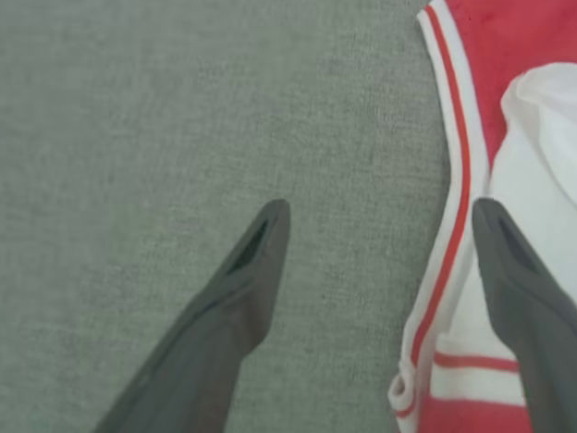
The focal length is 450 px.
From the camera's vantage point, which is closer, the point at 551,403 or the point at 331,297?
the point at 551,403

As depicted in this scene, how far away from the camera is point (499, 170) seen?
6.18 inches

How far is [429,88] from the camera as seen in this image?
18.4 cm

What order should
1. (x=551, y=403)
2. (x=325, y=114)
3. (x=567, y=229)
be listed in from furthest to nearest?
1. (x=325, y=114)
2. (x=567, y=229)
3. (x=551, y=403)

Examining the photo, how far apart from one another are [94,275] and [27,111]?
0.262 feet

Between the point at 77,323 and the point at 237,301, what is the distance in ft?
0.351

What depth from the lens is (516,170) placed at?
0.156 meters

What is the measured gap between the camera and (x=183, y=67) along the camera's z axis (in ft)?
0.657

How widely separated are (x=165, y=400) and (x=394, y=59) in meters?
0.166

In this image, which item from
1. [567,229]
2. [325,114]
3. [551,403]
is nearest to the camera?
[551,403]

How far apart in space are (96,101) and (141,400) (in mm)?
160

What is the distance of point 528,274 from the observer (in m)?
0.077

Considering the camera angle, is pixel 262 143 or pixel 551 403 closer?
pixel 551 403

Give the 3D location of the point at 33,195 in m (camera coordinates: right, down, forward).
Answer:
(-0.095, -0.008, 0.190)

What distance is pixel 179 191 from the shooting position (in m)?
0.181

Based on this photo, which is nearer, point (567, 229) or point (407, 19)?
point (567, 229)

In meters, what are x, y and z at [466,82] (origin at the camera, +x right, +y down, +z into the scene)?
(0.074, -0.056, 0.177)

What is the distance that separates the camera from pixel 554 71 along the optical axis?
0.166 metres

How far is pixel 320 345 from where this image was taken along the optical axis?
0.158 meters

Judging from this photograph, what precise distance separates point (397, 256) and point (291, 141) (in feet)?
0.204

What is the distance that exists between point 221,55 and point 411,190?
0.330ft

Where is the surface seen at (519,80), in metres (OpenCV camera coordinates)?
(0.093, -0.056, 0.168)

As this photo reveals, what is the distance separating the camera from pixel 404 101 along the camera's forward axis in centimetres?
18.3
